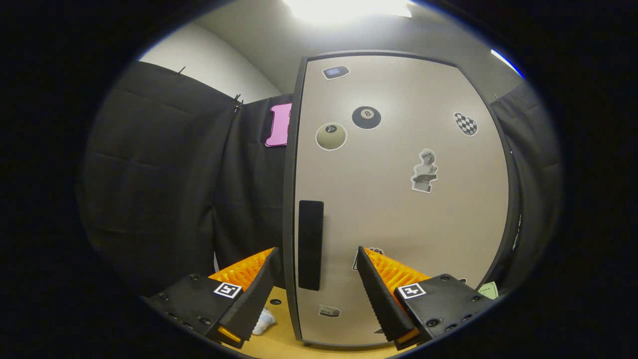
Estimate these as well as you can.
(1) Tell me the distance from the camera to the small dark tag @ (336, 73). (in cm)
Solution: 23.7 centimetres
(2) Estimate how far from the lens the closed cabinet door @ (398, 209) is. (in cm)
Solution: 18.5 centimetres
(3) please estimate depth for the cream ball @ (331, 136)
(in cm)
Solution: 22.4 centimetres
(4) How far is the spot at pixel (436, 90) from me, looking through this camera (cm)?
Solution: 17.4 centimetres
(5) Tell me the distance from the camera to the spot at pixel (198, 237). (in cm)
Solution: 78.5 centimetres
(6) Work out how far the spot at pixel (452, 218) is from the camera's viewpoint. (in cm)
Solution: 15.7 centimetres
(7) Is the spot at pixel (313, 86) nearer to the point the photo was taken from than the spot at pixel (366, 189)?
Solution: no
